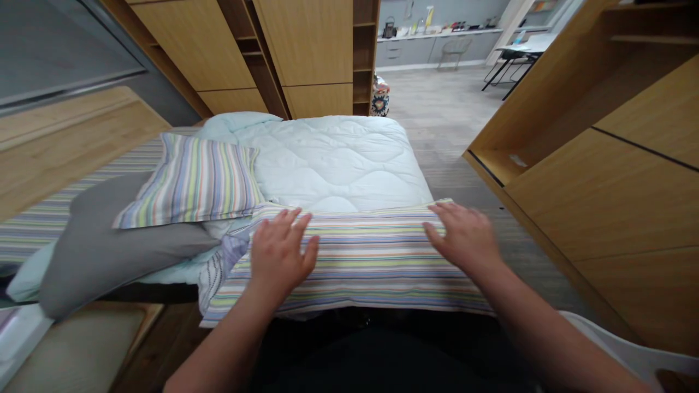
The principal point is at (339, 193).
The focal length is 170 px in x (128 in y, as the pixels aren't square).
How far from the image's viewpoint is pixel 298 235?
0.277 m

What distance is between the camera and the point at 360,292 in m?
0.405

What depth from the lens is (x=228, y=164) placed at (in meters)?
0.721

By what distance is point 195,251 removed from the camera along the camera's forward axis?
53.0 cm

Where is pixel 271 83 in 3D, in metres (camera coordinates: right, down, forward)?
(-0.621, -1.342, 1.550)

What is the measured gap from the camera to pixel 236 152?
2.810 ft

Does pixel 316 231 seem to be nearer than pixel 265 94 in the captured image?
Yes

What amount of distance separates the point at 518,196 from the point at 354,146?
45.39 inches

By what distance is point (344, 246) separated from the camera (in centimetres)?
40.9

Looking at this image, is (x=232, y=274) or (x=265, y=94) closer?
(x=232, y=274)

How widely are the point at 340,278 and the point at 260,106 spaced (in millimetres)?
2136

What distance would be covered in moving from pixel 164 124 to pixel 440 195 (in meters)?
2.320

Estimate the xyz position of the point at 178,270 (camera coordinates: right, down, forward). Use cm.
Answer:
(-50.1, 31.8, 52.7)

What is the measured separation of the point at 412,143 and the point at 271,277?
2.050 m

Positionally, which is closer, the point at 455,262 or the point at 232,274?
the point at 455,262

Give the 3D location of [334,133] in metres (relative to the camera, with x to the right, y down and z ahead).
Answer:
(-0.030, -0.554, 1.160)

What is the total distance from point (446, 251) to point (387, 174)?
613mm

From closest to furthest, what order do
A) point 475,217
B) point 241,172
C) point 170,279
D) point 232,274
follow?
1. point 475,217
2. point 232,274
3. point 170,279
4. point 241,172

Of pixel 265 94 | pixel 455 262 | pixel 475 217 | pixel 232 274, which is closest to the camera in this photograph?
pixel 455 262

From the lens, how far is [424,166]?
1.537 metres

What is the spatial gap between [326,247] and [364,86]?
6.772ft

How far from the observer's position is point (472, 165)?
145.3 centimetres

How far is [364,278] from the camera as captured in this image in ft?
1.311
